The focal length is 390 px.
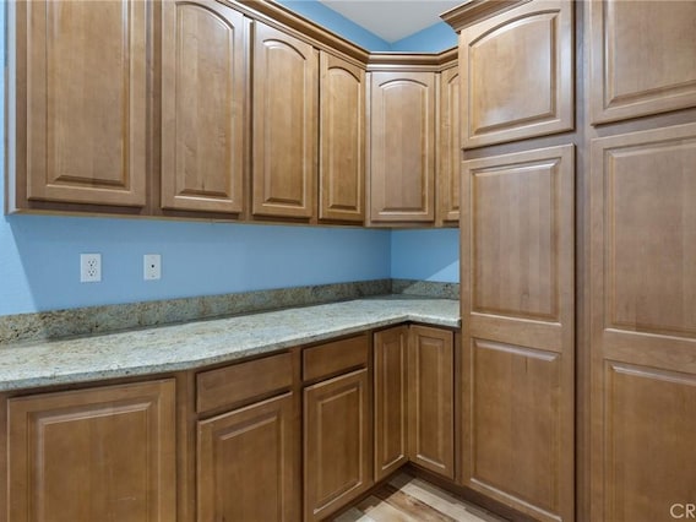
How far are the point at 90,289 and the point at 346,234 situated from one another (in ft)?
4.98

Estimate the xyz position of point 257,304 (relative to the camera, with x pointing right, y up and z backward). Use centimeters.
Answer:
(-50, -25, -221)

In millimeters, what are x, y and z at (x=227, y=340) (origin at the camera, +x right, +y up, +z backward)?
(-469, -309, -1534)

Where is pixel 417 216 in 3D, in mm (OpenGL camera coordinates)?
(435, 278, -2405)

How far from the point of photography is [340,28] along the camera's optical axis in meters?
2.68

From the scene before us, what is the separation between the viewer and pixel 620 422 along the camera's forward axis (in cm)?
146

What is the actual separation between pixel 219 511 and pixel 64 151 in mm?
1367

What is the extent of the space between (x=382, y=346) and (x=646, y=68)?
5.19 feet

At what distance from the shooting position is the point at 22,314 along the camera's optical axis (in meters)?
1.52

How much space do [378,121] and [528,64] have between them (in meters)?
0.95

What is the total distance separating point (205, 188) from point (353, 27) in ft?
6.06

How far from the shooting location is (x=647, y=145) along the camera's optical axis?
1.37 meters

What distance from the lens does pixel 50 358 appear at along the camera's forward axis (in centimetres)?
128

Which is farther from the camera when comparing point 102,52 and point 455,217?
point 455,217

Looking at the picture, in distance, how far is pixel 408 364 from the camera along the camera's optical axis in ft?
6.93

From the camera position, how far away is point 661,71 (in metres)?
1.33

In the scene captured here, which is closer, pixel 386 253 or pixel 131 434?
pixel 131 434

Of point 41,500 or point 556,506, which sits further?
point 556,506

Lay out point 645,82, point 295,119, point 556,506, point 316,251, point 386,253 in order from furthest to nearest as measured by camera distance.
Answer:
1. point 386,253
2. point 316,251
3. point 295,119
4. point 556,506
5. point 645,82

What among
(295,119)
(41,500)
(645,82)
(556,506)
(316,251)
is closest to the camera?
(41,500)

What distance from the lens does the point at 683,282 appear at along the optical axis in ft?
4.31

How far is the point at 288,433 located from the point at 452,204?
1.56 metres

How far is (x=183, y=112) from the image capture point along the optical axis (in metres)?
1.62
